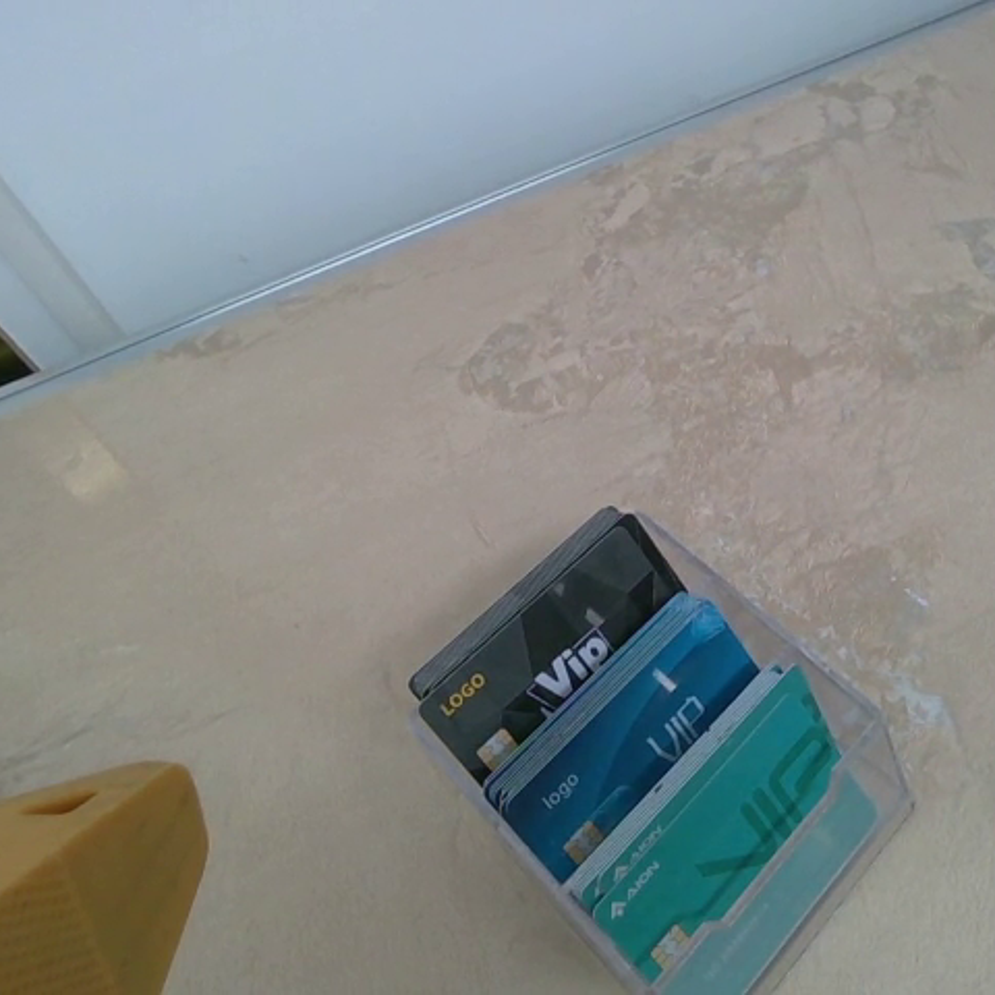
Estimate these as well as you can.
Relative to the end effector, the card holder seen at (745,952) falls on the right.
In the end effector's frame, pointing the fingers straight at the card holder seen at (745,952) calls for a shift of 4.4 cm to the right and 14.5 cm down.
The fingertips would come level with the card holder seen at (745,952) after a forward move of 7.8 cm.
